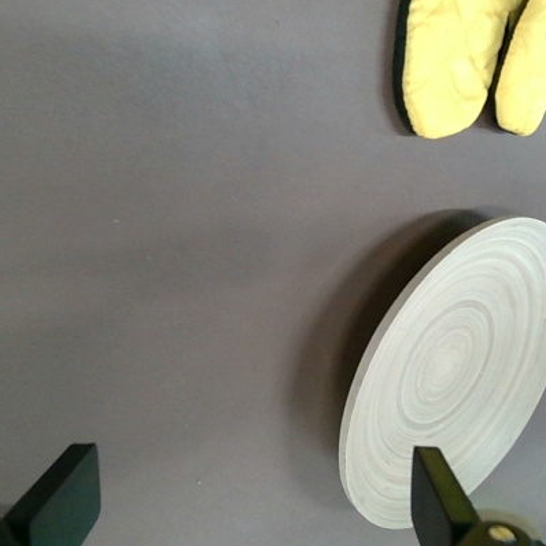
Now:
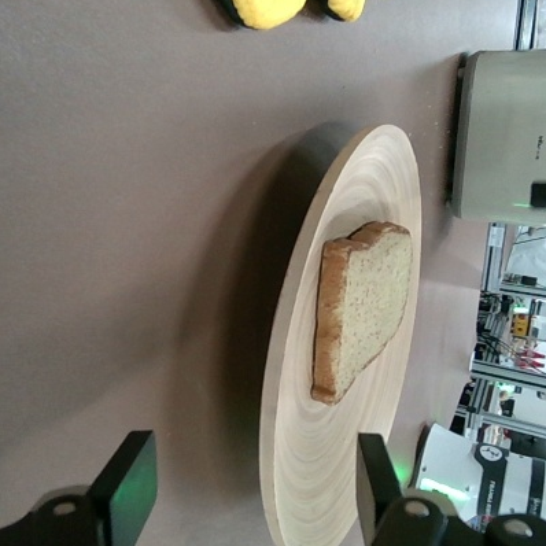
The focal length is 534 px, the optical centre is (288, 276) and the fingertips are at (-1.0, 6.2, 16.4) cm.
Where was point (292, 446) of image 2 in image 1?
[384, 435]
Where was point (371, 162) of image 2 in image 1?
[512, 244]
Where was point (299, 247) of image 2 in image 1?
[411, 285]
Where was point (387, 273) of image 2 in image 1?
[519, 340]
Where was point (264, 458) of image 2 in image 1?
[343, 432]
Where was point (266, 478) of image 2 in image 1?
[342, 446]
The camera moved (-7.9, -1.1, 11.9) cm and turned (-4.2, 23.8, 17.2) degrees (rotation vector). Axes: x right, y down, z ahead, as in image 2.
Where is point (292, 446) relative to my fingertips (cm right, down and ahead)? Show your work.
Same point in image 1: (384, 435)
Lens distortion: small
Corrected for the turn = (384, 435) rotated by (4.2, -23.8, -17.2) degrees = (199, 391)
Shift in x = 199 - 292 = -93 px
Pixels from centre = 199 - 288 = -89 px
Depth = (focal length * move right - pixels from centre * move ahead) / shift = (534 * (-7.9) - (-89) * 11.9) / (-93) = (-4218.6 - (-1059.1)) / (-93) = -3159.5 / (-93) = 34.0 cm
Right of the camera = (x - centre x) * depth / focal length = (292 - 288) * 34.0 / 534 = 0.3 cm
Down from the camera = (y - centre y) * depth / focal length = (446 - 276) * 34.0 / 534 = 10.8 cm
Offset = (right, down, depth) - fingertips = (0.3, 10.8, 34.0) - (-1.0, 6.2, 16.4) = (1.3, 4.6, 17.6) cm
Between the fingers? no
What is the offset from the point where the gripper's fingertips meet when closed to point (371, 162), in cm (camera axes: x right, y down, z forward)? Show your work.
Same point in image 1: (512, 244)
Lens distortion: small
Corrected for the turn = (512, 244) rotated by (4.2, -23.8, -17.2) degrees = (259, 180)
Shift in x = 259 - 371 = -112 px
Pixels from centre = 259 - 288 = -29 px
Depth = (focal length * move right - pixels from centre * move ahead) / shift = (534 * (-7.9) - (-29) * 11.9) / (-112) = (-4218.6 - (-345.1)) / (-112) = -3873.5 / (-112) = 34.6 cm
Right of the camera = (x - centre x) * depth / focal length = (371 - 288) * 34.6 / 534 = 5.4 cm
Down from the camera = (y - centre y) * depth / focal length = (162 - 276) * 34.6 / 534 = -7.4 cm
Offset = (right, down, depth) - fingertips = (5.4, -7.4, 34.6) - (-1.0, 6.2, 16.4) = (6.4, -13.6, 18.2) cm
Between the fingers? no
